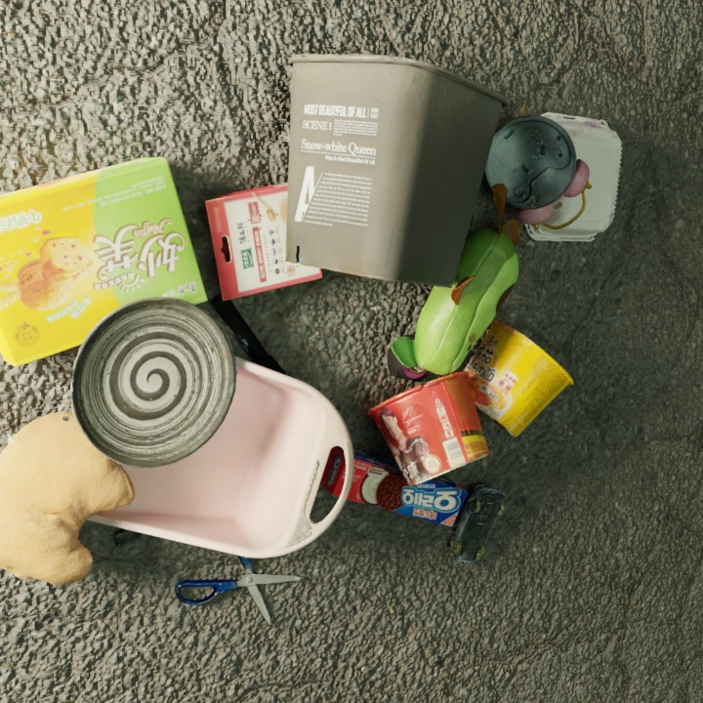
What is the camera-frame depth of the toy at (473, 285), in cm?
110.9
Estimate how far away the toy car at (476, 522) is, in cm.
128.2
